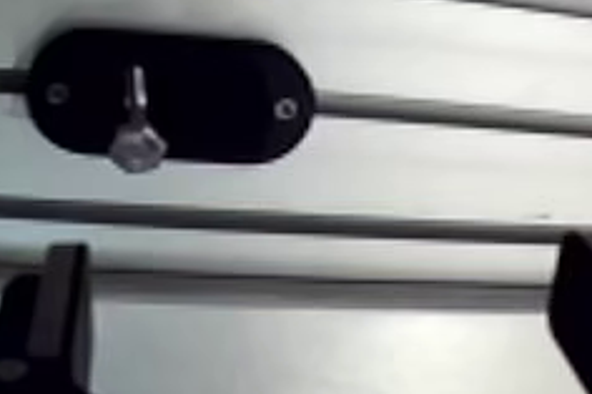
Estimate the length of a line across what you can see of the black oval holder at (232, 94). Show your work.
True size ≈ 10.3 cm
Edges: (29, 86), (314, 107)
Size in pixels = sqrt((314 - 29)^2 + (107 - 86)^2) = 286 px
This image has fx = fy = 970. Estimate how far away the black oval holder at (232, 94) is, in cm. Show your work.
Depth = focal length * true size / size in pixels = 970 * 10.3 / 286 = 34.9 cm
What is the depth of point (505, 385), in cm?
40.2
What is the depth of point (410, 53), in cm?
35.4
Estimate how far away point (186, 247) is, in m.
0.378
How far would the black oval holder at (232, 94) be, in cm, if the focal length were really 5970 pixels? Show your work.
Depth = focal length * true size / size in pixels = 5970 * 10.3 / 286 = 215.0 cm
